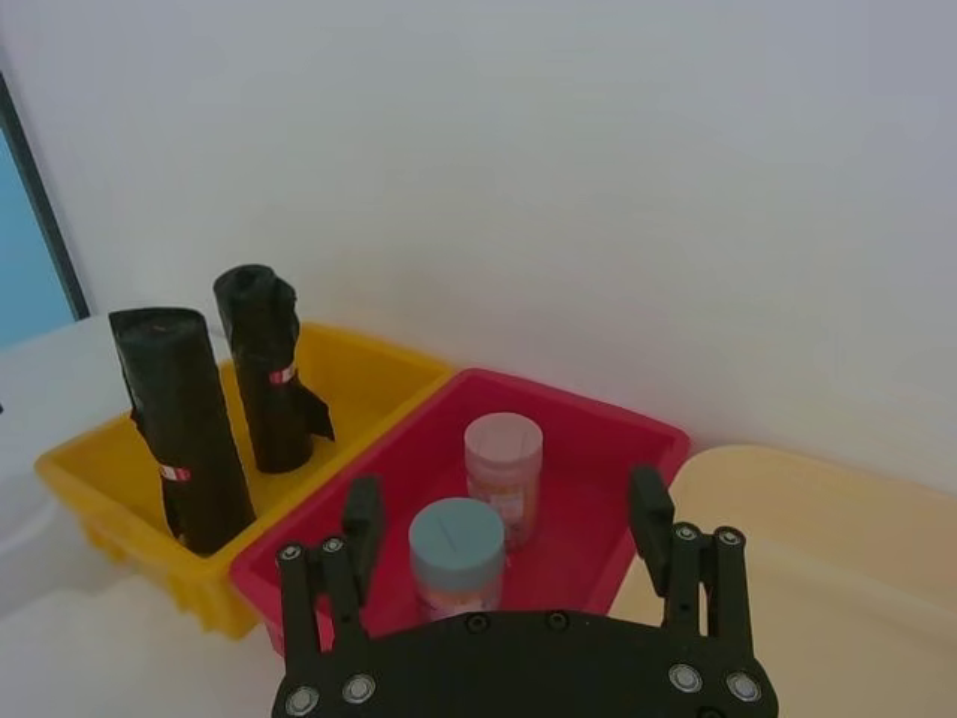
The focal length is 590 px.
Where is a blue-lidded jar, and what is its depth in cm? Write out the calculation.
Position in the image: (456, 545)
Opposite edges: (411, 558), (504, 558)
Size in the image = 504 - 411 = 93 px
Physical size ≈ 4.6 cm
Depth = focal length · physical size / size in the image = 590 · 4.6 / 93 = 29.2 cm
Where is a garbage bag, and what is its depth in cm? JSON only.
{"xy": [178, 425], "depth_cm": 33.5}
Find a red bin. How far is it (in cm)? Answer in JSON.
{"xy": [597, 436], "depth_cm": 42.1}
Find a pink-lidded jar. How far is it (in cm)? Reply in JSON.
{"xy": [503, 450], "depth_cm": 36.0}
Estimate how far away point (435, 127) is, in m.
0.41
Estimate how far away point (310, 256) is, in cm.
53.3
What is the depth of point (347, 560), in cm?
14.5
